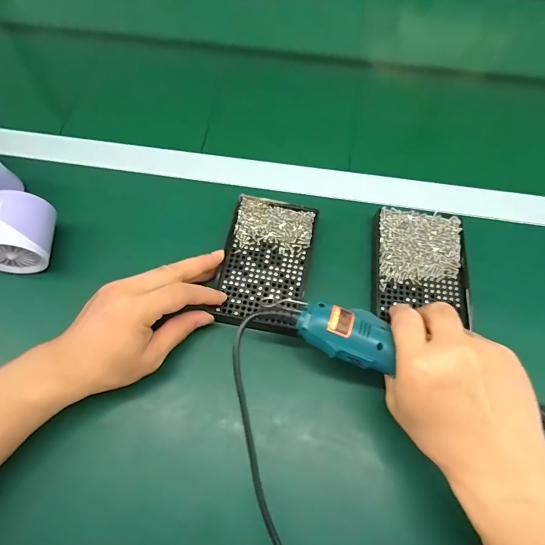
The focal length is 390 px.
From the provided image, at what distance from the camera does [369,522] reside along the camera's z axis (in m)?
0.308

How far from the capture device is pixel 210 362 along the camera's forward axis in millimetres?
361

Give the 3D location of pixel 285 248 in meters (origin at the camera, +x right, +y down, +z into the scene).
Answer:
(0.012, -0.025, 0.404)

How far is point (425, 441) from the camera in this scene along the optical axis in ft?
0.903

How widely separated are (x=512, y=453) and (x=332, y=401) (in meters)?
0.142

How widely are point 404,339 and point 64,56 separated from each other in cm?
90.0

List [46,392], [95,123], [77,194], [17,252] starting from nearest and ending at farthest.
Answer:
[46,392] < [17,252] < [77,194] < [95,123]

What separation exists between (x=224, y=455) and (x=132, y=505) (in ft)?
0.272

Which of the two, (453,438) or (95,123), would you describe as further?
(95,123)

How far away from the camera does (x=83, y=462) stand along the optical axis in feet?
1.061

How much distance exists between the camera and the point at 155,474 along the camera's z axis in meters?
0.329

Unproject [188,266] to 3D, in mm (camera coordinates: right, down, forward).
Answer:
(-78, -6, 359)

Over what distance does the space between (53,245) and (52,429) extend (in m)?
0.188

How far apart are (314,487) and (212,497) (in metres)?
0.087

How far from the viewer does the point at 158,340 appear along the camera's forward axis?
12.89 inches

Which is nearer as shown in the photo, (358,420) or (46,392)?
(46,392)

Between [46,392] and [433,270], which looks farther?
[433,270]

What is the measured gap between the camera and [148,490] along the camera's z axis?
32.4cm

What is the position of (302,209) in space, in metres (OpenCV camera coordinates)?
(0.031, -0.067, 0.420)

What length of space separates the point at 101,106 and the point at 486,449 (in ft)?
2.930

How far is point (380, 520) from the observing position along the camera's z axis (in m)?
0.307

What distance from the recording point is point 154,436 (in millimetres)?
340

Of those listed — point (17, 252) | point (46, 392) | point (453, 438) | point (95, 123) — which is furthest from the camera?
point (95, 123)
